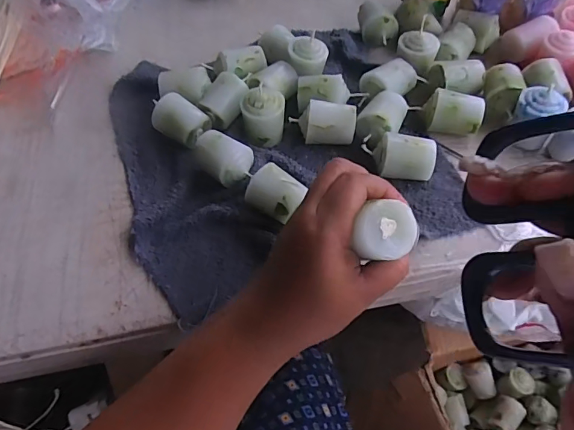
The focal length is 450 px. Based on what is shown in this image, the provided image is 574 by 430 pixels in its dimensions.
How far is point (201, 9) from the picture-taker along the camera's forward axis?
1.765 feet

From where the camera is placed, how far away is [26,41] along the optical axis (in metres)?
0.468

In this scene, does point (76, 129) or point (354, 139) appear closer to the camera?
point (354, 139)

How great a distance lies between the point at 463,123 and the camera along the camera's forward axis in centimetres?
40.3

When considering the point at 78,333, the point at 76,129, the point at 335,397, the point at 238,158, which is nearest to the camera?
the point at 78,333

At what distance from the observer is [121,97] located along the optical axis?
44.8 centimetres

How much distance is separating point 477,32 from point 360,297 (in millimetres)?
343

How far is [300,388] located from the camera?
0.482 m

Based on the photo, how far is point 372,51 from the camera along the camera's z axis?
48.5cm

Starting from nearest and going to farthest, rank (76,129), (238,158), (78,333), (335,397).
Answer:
(78,333) → (238,158) → (76,129) → (335,397)

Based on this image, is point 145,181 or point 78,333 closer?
point 78,333

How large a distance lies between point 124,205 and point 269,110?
0.148 metres

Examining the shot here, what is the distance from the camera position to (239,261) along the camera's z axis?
35.1 cm

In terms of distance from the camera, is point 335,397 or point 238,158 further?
point 335,397

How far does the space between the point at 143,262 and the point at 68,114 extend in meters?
0.200

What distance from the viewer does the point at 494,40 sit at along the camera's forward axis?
465mm

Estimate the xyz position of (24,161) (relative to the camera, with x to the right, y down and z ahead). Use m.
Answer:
(-0.242, -0.049, 0.414)

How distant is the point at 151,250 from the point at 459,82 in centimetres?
31.4

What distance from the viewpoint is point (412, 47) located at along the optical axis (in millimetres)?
426

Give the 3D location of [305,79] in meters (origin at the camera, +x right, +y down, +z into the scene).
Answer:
(0.017, -0.123, 0.409)

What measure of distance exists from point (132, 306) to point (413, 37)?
13.79 inches

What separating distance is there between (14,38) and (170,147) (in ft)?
0.733

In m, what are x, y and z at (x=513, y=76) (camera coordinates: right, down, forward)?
(0.209, -0.128, 0.415)
